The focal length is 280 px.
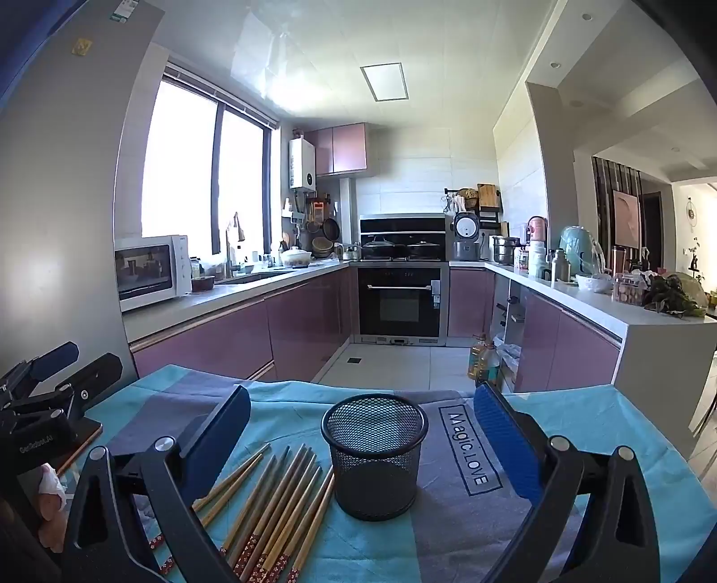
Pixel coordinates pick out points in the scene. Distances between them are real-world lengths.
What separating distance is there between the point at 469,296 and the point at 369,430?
7.554 feet

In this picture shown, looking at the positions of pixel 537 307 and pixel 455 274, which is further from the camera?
pixel 455 274

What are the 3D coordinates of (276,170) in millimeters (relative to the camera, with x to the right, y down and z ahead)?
(-784, -1312, 2260)

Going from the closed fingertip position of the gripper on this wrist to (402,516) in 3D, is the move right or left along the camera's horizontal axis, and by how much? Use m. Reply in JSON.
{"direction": "right", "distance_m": 0.039}

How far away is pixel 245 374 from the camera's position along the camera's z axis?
107.2 cm

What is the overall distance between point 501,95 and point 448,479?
2.66 m

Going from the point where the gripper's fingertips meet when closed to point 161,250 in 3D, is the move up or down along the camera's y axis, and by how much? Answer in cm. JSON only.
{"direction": "up", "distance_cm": 25.8}

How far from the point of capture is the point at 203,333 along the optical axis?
831 millimetres

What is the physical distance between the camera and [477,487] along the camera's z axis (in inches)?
8.83

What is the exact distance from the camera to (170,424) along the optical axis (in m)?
0.32

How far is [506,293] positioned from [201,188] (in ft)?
7.22

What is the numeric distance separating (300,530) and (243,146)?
2523mm

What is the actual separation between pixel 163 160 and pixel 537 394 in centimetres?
193.5

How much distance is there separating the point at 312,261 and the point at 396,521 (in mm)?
2503

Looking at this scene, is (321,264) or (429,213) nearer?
(321,264)

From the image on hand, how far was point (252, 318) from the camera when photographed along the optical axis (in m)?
1.13

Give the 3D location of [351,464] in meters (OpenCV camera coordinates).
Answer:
(-0.007, 0.118, 0.189)

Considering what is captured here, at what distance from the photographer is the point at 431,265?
234.5cm

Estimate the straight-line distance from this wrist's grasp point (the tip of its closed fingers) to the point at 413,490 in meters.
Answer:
0.17

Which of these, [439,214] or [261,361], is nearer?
[261,361]

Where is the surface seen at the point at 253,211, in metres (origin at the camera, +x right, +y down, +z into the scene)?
(-0.947, -0.887, 2.208)

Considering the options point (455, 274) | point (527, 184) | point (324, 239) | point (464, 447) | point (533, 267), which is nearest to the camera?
point (464, 447)

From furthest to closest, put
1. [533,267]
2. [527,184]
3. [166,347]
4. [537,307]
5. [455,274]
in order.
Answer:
[455,274] > [527,184] > [533,267] > [537,307] > [166,347]

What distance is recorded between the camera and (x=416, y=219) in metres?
2.68

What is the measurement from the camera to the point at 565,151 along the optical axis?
1253 millimetres

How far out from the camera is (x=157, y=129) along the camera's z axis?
3.298ft

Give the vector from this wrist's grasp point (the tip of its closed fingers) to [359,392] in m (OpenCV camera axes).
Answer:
(-0.002, 0.092, 0.290)
